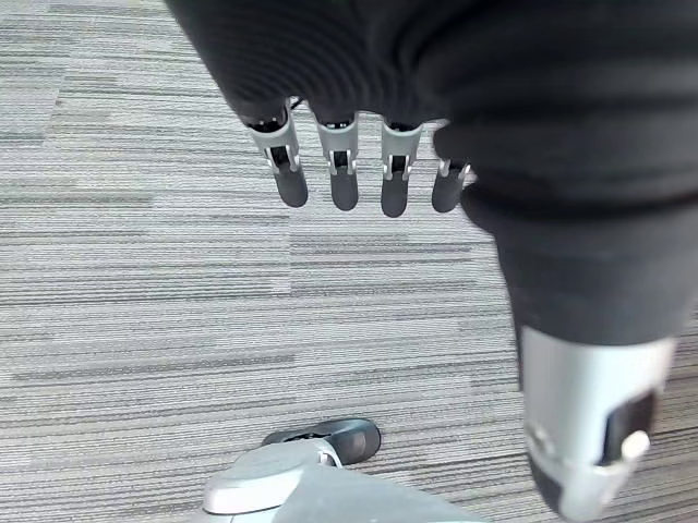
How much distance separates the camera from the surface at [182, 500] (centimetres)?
48.1 centimeters
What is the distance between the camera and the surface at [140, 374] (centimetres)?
51.9 centimeters
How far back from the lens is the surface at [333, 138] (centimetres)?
15.0 centimeters
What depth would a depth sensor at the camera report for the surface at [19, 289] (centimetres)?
53.7 centimeters
